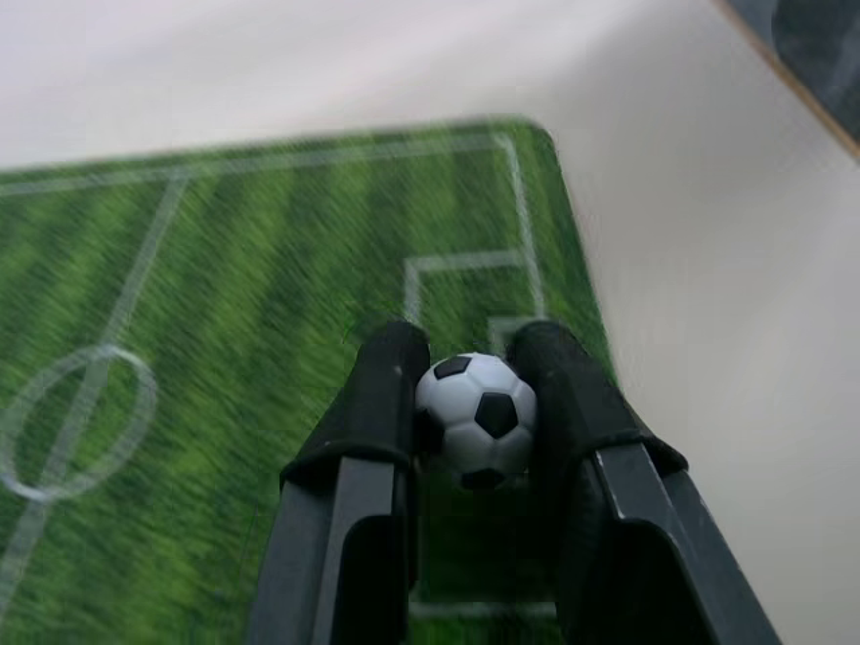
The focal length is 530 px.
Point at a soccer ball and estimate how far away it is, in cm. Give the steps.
Position in the image: (476, 406)
Endpoints: (475, 354), (475, 488)
Size in pixels = 488 - 354 = 134 px
True size ≈ 2.0 cm
Distance = focal length · true size / size in pixels = 530 · 2.0 / 134 = 7.9 cm
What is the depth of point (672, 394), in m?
0.113
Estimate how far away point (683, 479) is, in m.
0.063
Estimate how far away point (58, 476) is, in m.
0.111
